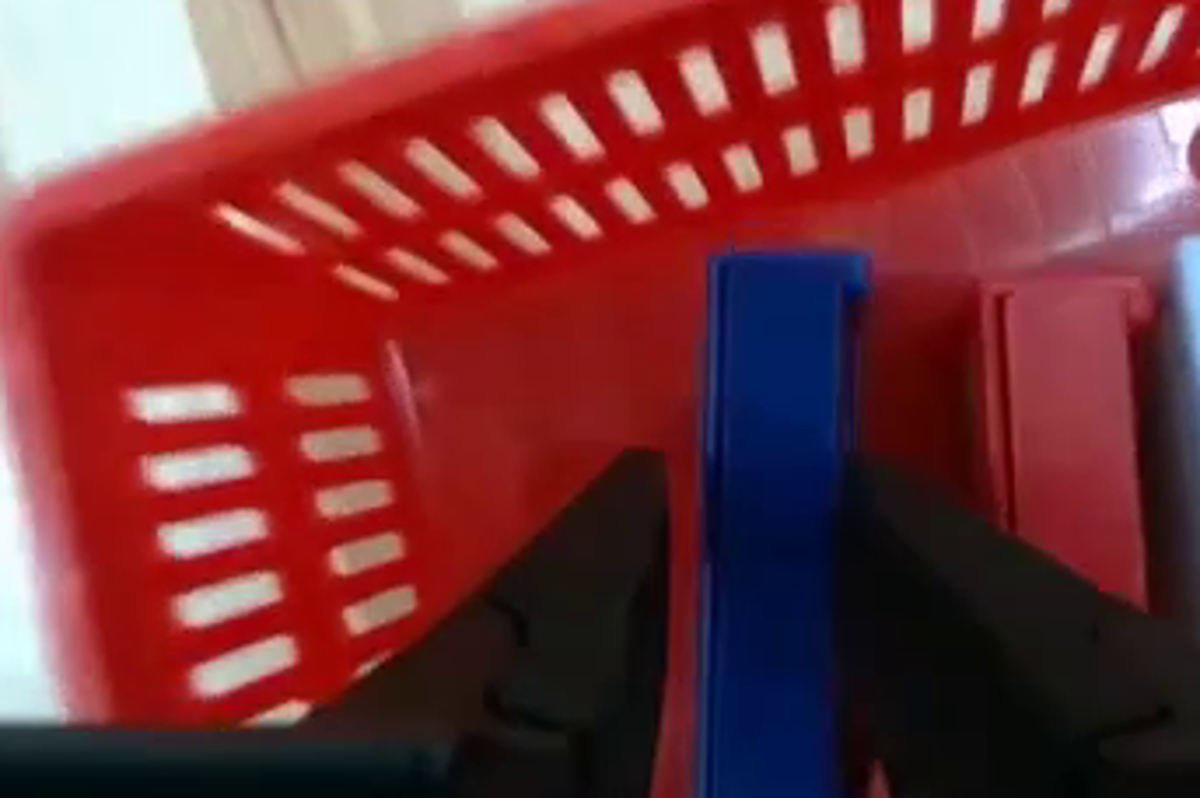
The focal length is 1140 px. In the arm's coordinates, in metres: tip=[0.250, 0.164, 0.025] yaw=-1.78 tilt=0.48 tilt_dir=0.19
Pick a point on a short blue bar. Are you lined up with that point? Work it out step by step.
Short blue bar: at (781, 425)
Going straight down, the gripper lands at: (762, 497)
Error right in the picture ≈ 0.003 m
Error up in the picture ≈ 0.007 m
Picture right, in the arm's axes = (cos(yaw), sin(yaw)) = (cos(-1.78), sin(-1.78)) = (-0.208, -0.978)
Picture up, in the arm's axes = (-sin(yaw), cos(yaw)) = (0.978, -0.208)
Move = error right * picture right + error up * picture up = 0.003 * (-0.208, -0.978) + 0.007 * (0.978, -0.208) = (0.006, -0.004) m
Goal = tip + move = (0.250, 0.164) + (0.006, -0.004) = (0.256, 0.160) m
Length of the move = sqrt(0.006^2 + (-0.004)^2) = 0.007 m
Lined up (within 0.02 m)? 0.007 < 0.02, so yes
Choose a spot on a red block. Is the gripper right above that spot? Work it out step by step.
Red block: at (1065, 425)
Going straight down, the gripper lands at: (762, 497)
Error right in the picture ≈ 0.029 m
Error up in the picture ≈ 0.007 m
Picture right, in the arm's axes = (cos(yaw), sin(yaw)) = (cos(-1.78), sin(-1.78)) = (-0.208, -0.978)
Picture up, in the arm's axes = (-sin(yaw), cos(yaw)) = (0.978, -0.208)
Move = error right * picture right + error up * picture up = 0.029 * (-0.208, -0.978) + 0.007 * (0.978, -0.208) = (0.001, -0.030) m
Goal = tip + move = (0.250, 0.164) + (0.001, -0.030) = (0.251, 0.134) m
Length of the move = sqrt(0.001^2 + (-0.030)^2) = 0.030 m
Lined up (within 0.02 m)? 0.030 >= 0.02, so no
